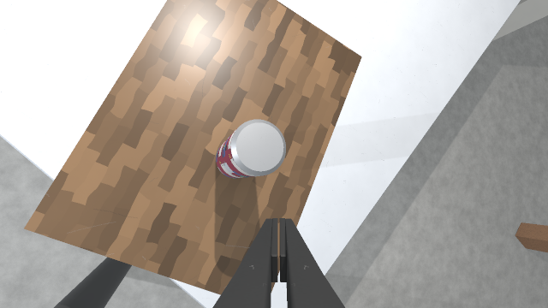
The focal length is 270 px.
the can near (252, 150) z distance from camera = 23.9 cm
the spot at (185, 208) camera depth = 34.2 cm
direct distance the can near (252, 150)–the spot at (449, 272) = 173.5 cm
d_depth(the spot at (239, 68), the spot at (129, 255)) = 6.8 cm
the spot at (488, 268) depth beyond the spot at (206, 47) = 120.9 cm
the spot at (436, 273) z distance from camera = 145.5 cm
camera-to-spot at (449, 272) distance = 148.6 cm
